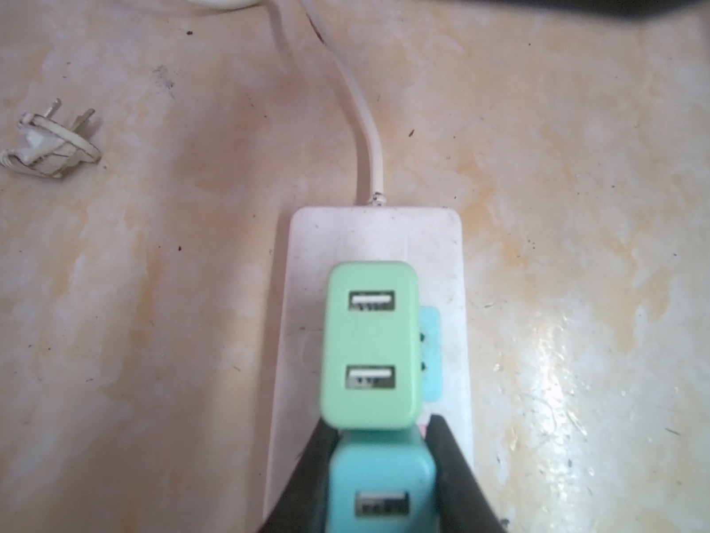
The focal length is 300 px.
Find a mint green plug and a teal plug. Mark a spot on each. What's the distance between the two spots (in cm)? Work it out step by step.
Mint green plug: pixel (372, 346), depth ≈ 8.1 cm
Teal plug: pixel (380, 483), depth ≈ 7.2 cm
Gap across the image ≈ 2.9 cm
Depth gap = 8.1 − 7.2 = 0.9 cm
Distance = √(gap across the image² + depth gap²) = √(2.9² + 0.9²) = 3.0 cm
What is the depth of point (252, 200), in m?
0.173
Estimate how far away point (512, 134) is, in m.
0.179
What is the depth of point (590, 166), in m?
0.172
